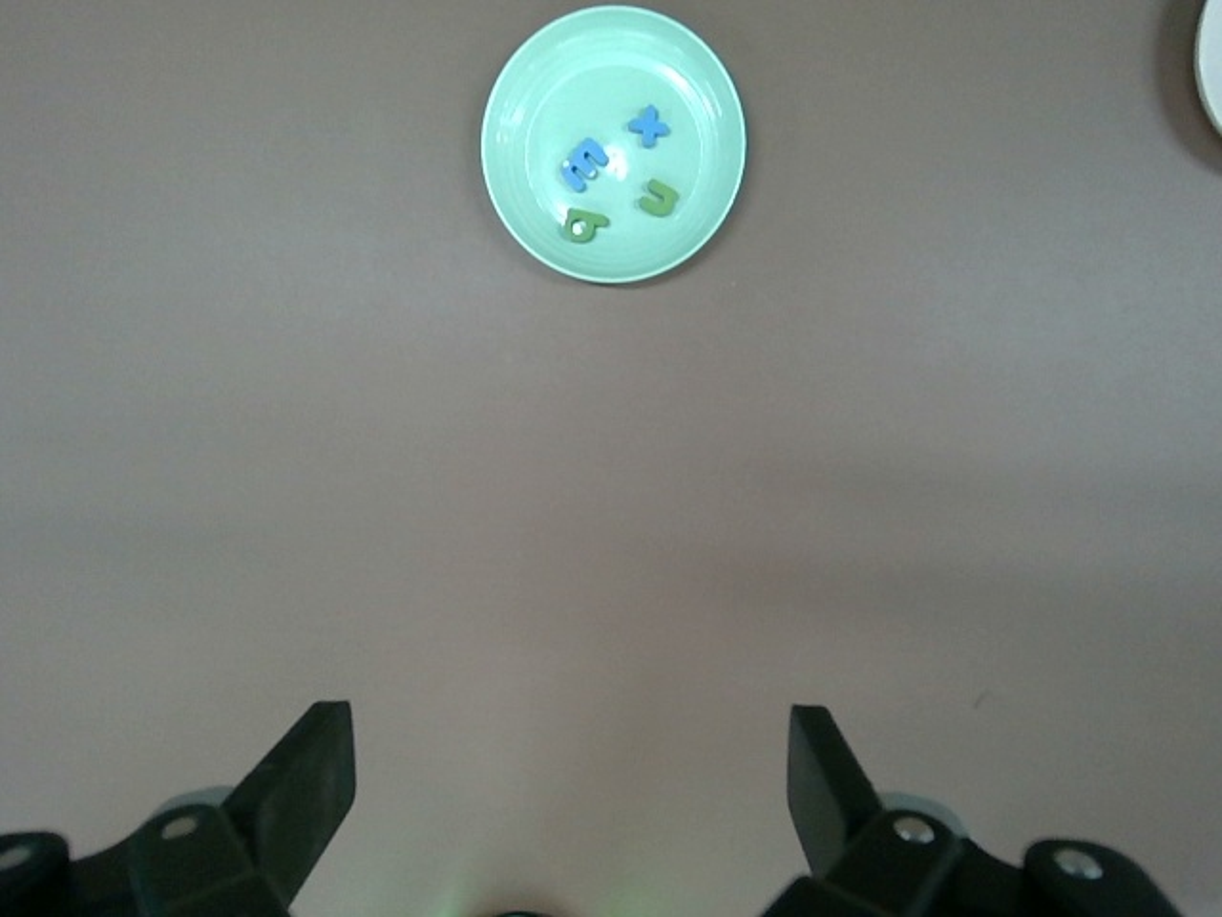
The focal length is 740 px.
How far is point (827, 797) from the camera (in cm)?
12.0
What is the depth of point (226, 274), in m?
0.603
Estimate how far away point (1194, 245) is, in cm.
57.5
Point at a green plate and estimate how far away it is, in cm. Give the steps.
Position in the image: (613, 142)
Edge pixels: (482, 144), (745, 144)
Apparent span = 745 - 482 = 263 px
Real span: about 19.9 cm
Depth = focal length * real span / apparent span = 740 * 19.9 / 263 = 56.0 cm
